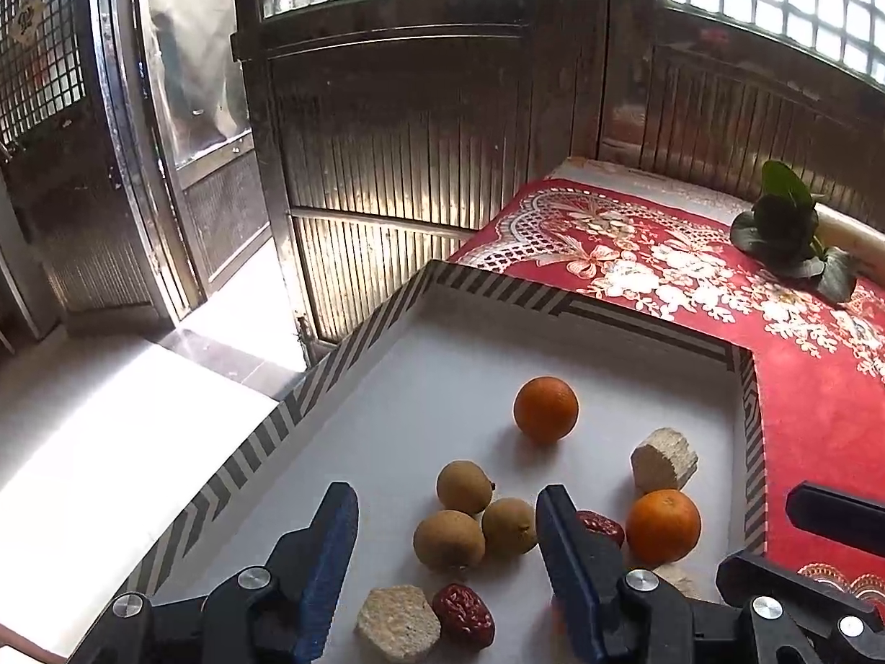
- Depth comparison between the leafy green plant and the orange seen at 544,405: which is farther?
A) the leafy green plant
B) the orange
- A
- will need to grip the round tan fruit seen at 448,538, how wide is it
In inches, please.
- 1.1 inches.
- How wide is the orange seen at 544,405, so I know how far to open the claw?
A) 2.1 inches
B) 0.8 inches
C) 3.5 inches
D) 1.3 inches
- D
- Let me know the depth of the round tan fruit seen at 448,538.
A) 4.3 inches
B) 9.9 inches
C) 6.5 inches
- C
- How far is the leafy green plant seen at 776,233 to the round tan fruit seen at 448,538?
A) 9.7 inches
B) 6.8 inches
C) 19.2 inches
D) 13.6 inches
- C
